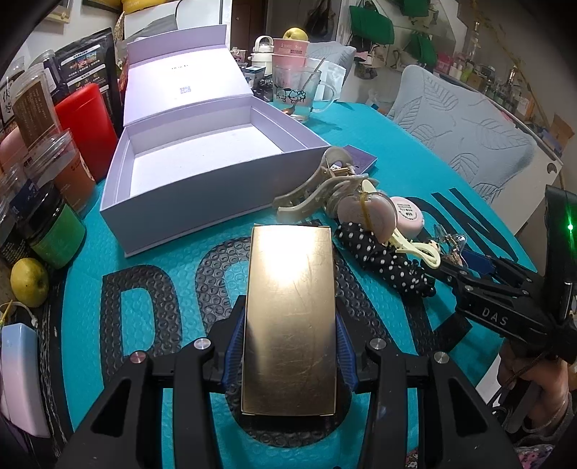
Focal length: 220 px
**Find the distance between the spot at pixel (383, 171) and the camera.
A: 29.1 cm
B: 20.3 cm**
A

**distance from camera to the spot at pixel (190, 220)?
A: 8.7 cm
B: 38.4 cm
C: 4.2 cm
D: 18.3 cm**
D

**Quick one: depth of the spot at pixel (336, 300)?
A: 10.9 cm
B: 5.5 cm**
A

